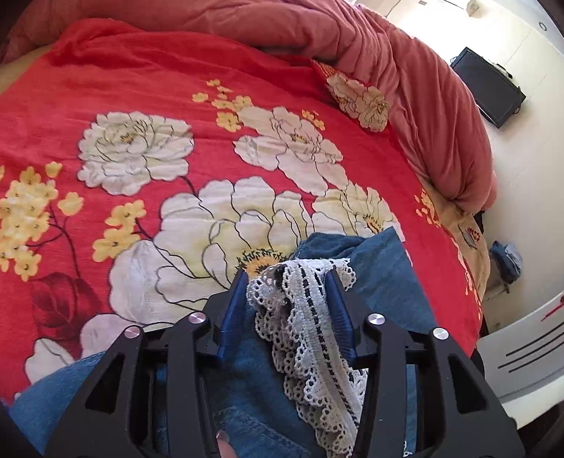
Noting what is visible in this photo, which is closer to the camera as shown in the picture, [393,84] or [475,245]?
[393,84]

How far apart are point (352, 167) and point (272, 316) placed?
0.869ft

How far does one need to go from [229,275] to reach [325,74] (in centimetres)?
43.8

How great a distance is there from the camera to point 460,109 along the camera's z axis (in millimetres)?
359

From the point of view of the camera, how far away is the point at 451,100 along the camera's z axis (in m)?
0.37

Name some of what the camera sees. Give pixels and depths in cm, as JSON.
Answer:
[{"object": "red flower bed cover", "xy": [139, 111], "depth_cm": 17.0}]

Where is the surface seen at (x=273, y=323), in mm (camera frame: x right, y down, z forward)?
(-4, 47, 105)

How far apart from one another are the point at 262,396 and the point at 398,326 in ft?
0.24

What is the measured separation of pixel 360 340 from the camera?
0.226 feet

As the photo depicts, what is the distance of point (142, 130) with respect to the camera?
162 mm

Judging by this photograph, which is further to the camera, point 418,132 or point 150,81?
point 418,132

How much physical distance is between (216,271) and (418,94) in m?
0.62

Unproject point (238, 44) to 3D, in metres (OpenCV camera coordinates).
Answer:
(-0.081, -0.334, 0.296)

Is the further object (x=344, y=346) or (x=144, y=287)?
(x=144, y=287)

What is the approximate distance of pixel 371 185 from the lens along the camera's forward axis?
12.12 inches

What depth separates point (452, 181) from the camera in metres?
0.49

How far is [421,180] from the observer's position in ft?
1.70

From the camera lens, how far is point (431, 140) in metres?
0.45
